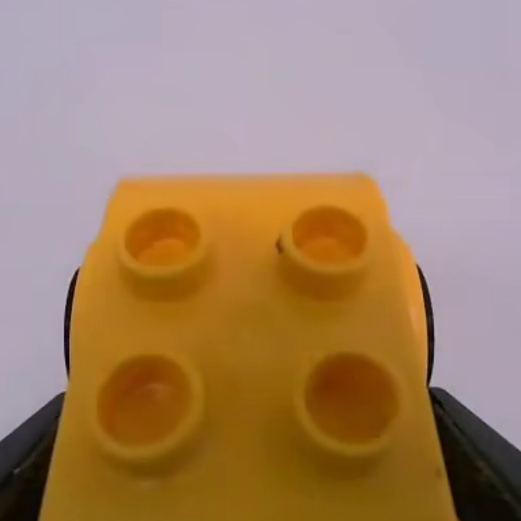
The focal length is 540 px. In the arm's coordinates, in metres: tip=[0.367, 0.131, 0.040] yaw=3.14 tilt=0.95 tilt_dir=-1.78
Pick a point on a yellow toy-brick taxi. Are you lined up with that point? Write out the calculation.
Yellow toy-brick taxi: pixel (249, 344)
Spot straight below the gripper: (254, 422)
Offset right in the image ~ -0.011 m
Offset up in the image ~ 0.004 m
Image right, in the arm's axes = (cos(yaw), sin(yaw)) = (cos(3.14), sin(3.14)) = (-1.000, 0.002)
Image up, in the arm's axes = (-sin(yaw), cos(yaw)) = (-0.002, -1.000)
Move = offset right * image right + offset up * image up = -0.011 * (-1.000, 0.002) + 0.004 * (-0.002, -1.000) = (0.011, -0.004) m
Target = tip + move = (0.367, 0.131) + (0.011, -0.004) = (0.378, 0.127) m
Length of the move = sqrt(0.011**2 + (-0.004)**2) = 0.012 m
Lined up (within 0.02 m)? 0.012 < 0.02, so yes
